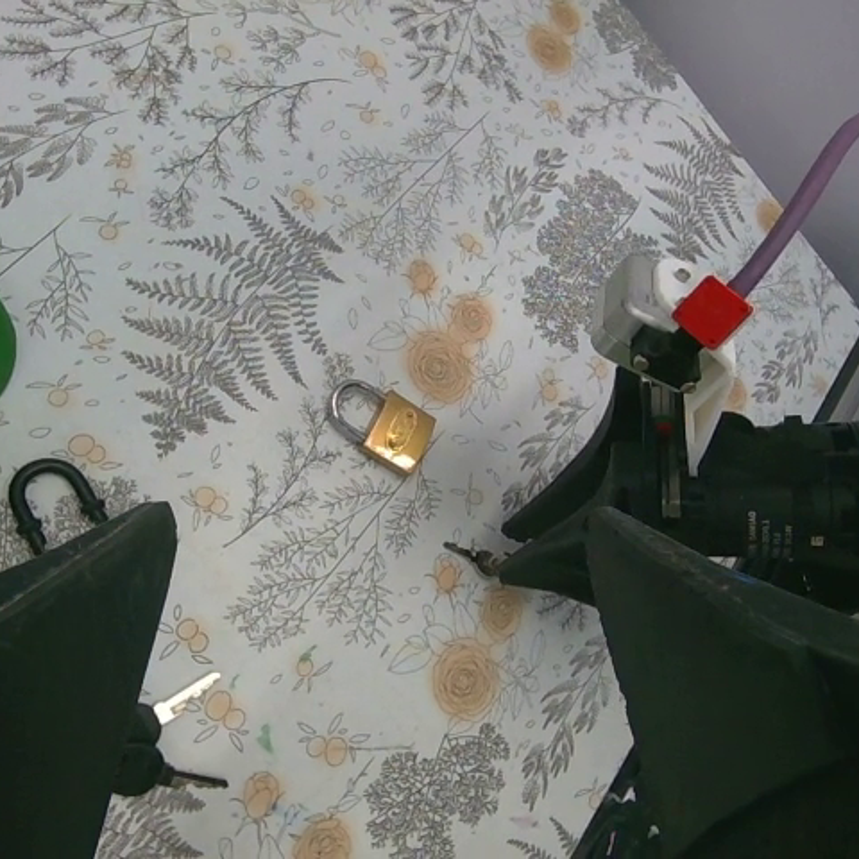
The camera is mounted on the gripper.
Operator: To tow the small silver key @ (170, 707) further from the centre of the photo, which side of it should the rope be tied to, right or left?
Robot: left
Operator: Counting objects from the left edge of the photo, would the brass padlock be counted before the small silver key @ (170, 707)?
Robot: no
